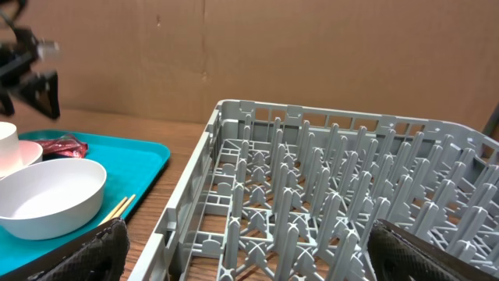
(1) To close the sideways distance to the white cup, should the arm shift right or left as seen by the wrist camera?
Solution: left
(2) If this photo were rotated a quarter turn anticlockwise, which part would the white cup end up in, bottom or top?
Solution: bottom
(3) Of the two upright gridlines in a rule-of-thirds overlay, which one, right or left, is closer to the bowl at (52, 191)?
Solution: left
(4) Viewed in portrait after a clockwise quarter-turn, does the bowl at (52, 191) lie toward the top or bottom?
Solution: top
